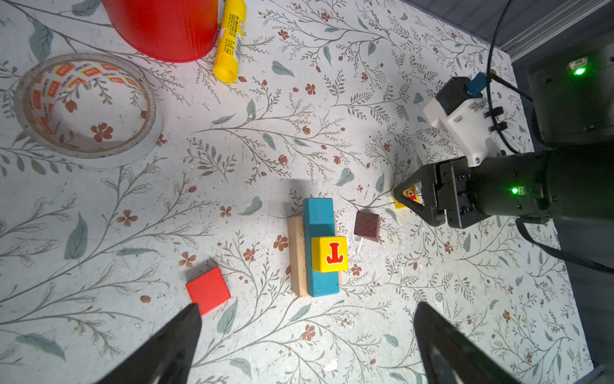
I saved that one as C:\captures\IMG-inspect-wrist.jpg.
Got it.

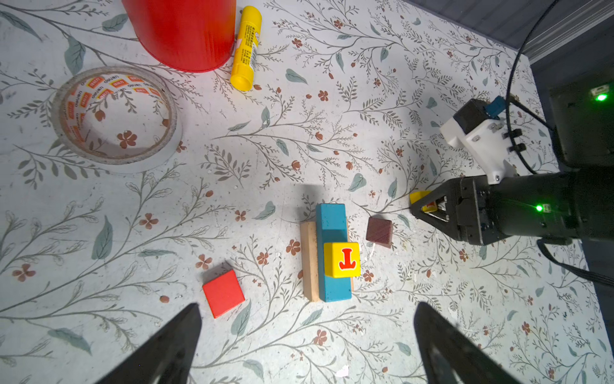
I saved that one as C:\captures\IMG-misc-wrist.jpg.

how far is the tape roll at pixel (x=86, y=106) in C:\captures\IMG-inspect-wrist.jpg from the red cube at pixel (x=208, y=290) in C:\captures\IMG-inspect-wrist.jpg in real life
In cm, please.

20 centimetres.

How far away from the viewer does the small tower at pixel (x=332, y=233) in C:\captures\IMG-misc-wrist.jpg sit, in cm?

22 centimetres.

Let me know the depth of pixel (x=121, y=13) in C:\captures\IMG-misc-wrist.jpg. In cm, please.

24 centimetres.

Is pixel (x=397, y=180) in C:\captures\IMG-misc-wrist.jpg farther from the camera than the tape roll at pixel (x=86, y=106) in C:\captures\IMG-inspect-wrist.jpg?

Yes.

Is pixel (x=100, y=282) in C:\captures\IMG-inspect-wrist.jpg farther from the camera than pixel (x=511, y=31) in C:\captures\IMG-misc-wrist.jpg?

No.

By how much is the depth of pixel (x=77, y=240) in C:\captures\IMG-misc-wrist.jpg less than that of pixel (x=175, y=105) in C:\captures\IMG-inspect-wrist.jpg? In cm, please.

5 centimetres.

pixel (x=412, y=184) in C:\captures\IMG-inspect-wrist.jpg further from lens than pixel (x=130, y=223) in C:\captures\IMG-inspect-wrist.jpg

Yes.

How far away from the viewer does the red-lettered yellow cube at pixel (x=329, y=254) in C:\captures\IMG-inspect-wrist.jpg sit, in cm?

20 centimetres.

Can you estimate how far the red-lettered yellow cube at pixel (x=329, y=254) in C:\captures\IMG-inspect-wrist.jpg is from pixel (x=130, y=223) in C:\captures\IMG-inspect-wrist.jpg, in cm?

18 centimetres.

